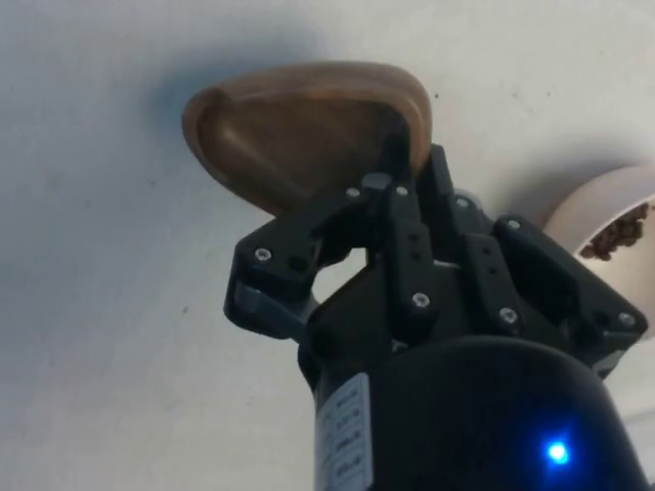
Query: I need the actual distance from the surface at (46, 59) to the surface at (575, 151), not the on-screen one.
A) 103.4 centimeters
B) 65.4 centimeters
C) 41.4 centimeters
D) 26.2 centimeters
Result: D
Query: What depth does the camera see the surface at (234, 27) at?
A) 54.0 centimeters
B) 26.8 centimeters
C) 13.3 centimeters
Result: B
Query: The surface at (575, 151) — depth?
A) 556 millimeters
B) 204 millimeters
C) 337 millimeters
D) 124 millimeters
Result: C
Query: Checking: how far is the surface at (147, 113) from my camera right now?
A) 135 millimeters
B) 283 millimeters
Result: B
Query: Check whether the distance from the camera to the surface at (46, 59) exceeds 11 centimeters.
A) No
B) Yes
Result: B
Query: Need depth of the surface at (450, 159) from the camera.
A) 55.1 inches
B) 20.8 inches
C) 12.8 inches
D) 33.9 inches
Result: C
